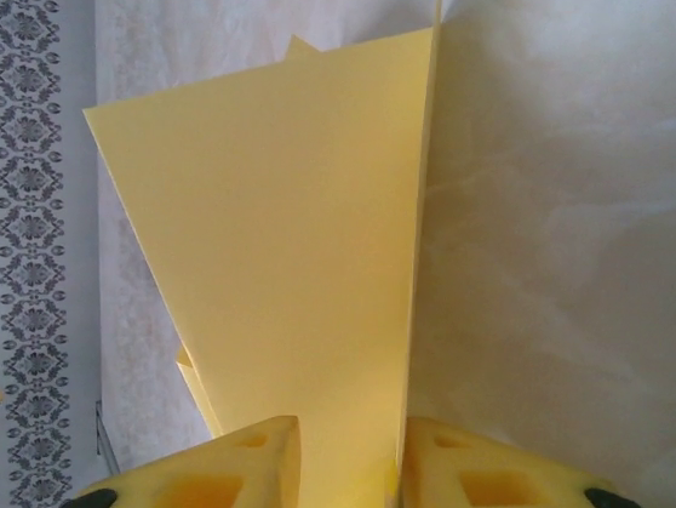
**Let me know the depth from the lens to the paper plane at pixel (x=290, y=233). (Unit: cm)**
11.1

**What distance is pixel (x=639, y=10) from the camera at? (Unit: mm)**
74

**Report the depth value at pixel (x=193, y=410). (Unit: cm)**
28.2

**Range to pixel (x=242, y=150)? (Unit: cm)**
10.9

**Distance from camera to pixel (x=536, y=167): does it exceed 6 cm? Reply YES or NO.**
YES

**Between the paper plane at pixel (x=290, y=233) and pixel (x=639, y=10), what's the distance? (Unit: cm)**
7.7

